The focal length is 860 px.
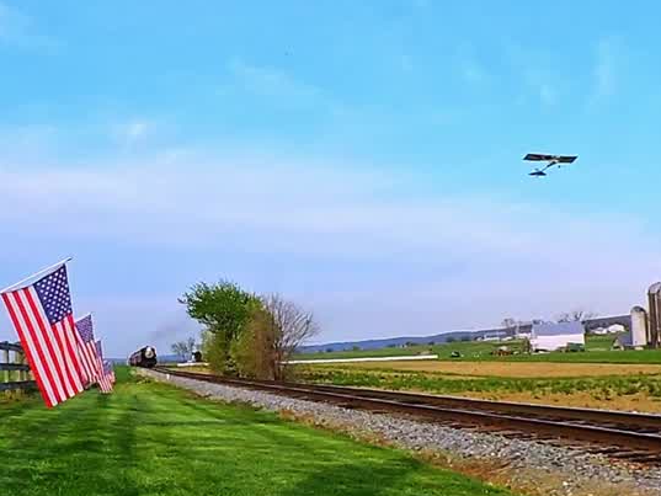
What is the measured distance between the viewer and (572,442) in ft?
46.7

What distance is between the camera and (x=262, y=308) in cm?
5380

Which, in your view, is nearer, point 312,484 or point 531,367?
point 312,484

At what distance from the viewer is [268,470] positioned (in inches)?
376

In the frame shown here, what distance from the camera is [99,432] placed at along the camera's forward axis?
12.5 meters

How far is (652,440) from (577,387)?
23.4 metres

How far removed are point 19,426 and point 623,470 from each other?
8.26 meters

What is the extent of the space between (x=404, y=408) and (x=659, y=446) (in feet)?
29.5

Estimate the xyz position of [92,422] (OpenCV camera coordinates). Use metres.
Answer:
(-4.11, 3.05, 14.38)

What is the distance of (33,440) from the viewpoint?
1062 centimetres

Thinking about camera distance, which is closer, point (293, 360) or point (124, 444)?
point (124, 444)

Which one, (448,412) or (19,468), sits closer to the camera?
(19,468)

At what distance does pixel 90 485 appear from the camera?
7608 millimetres

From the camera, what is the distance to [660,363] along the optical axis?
60.2 meters

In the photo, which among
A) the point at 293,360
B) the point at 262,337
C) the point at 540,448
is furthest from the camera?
the point at 293,360

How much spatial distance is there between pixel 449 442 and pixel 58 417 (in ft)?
22.2

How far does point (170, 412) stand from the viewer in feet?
64.2

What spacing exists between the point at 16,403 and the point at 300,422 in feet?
21.3

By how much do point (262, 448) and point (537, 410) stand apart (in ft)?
34.8

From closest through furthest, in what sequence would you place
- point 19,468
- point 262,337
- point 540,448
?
point 19,468 < point 540,448 < point 262,337

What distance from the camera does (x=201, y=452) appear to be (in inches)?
433

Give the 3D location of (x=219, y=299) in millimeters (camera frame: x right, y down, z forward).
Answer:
(-9138, 4274, 69882)

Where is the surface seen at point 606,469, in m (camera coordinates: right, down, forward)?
(3.37, 2.79, 11.43)
